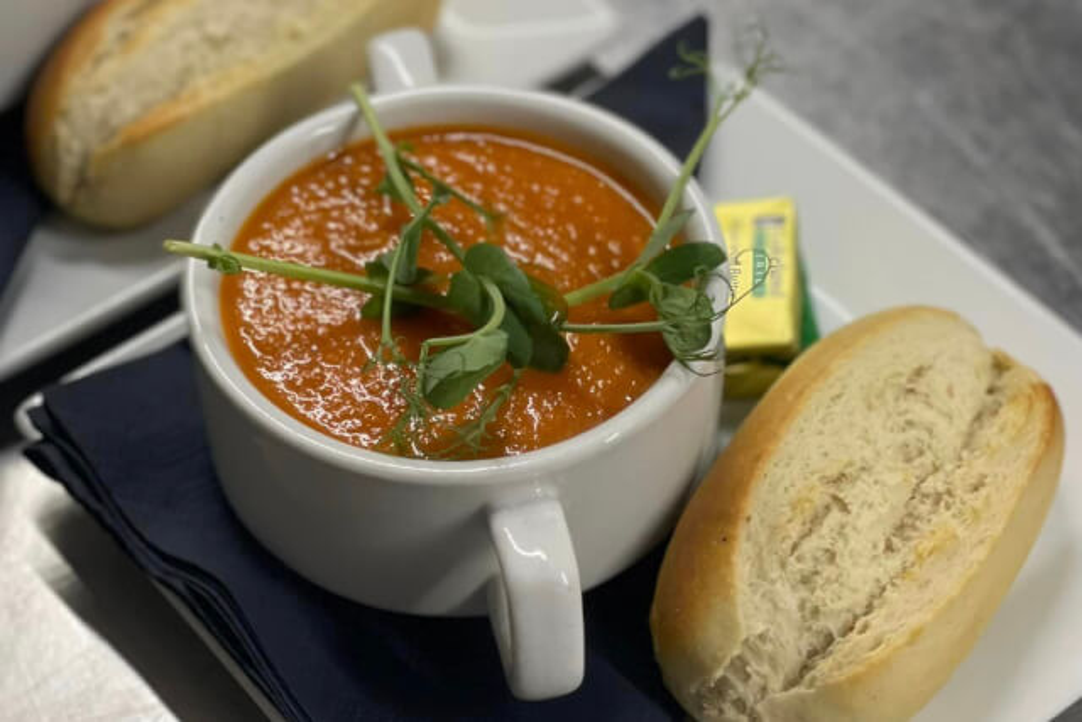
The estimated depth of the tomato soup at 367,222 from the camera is 18.1 in.
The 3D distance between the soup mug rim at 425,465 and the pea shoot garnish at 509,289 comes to 1.7 in.
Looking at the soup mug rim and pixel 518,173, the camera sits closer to the soup mug rim.
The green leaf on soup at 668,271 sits 17.0 in from the camera.
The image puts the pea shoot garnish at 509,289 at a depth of 16.4 in.
